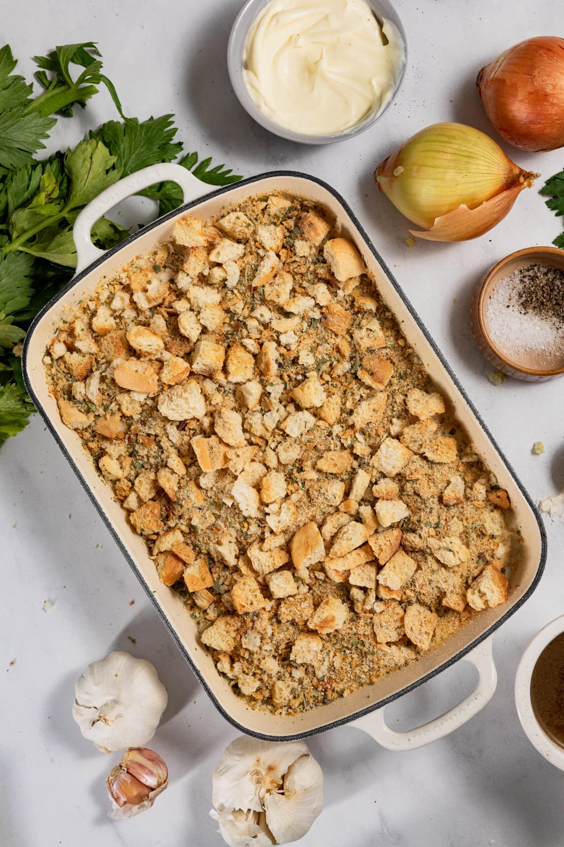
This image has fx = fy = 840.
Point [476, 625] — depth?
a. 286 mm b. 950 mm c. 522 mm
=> c
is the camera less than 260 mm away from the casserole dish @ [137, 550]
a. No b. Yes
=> a
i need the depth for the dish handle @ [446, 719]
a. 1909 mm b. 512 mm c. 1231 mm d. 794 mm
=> b
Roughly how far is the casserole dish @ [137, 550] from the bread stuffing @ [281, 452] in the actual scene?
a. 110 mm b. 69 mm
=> a
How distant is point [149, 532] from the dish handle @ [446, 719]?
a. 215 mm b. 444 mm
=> a
